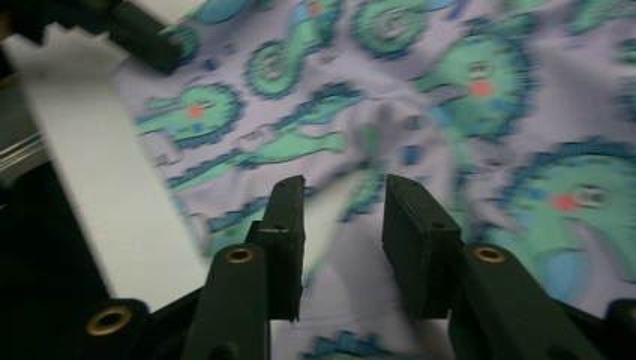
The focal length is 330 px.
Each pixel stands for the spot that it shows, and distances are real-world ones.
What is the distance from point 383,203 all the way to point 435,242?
0.071 metres

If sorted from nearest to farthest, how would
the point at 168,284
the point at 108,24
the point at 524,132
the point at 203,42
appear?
1. the point at 168,284
2. the point at 524,132
3. the point at 108,24
4. the point at 203,42

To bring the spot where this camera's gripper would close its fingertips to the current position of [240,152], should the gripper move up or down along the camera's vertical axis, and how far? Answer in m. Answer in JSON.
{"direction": "up", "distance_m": 0.021}

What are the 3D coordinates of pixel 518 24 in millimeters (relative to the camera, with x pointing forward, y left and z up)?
(183, -114, 88)

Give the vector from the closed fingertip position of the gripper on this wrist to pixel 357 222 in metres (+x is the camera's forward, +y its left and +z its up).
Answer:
(0.030, -0.009, -0.012)

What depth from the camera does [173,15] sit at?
25.7 centimetres

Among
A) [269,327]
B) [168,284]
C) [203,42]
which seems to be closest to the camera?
[269,327]

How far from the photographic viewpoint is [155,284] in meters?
0.134

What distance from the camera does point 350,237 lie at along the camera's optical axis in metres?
0.139

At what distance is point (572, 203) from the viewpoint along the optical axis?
5.46 inches

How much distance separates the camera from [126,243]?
146 millimetres

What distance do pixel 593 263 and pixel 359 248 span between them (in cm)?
9.0

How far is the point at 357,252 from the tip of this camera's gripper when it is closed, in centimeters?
3.3

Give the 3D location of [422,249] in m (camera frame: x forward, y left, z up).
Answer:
(0.077, -0.025, -0.017)

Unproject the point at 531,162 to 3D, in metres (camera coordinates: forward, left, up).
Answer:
(0.151, -0.100, 0.008)

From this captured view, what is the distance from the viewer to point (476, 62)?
0.180 metres

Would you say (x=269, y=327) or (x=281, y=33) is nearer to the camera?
(x=269, y=327)

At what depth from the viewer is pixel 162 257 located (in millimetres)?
141

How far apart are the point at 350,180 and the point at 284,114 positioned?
5.8 cm

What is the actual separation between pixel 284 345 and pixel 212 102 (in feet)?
0.462

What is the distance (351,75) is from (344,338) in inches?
5.57

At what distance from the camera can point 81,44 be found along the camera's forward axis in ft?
0.800

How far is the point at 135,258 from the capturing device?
0.465 ft

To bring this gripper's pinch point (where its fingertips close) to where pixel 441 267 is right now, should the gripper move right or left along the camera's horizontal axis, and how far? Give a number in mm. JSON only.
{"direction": "right", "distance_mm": 21}

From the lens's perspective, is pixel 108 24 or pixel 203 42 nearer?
pixel 108 24

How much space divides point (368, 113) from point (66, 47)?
23.4 centimetres
